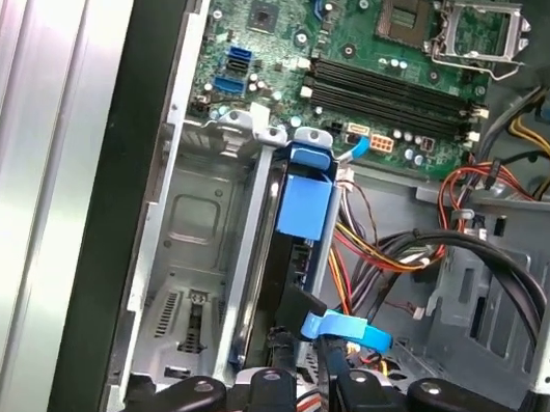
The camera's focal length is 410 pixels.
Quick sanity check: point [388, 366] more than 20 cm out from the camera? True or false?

true

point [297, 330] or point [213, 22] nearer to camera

point [297, 330]

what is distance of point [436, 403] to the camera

10.1 cm

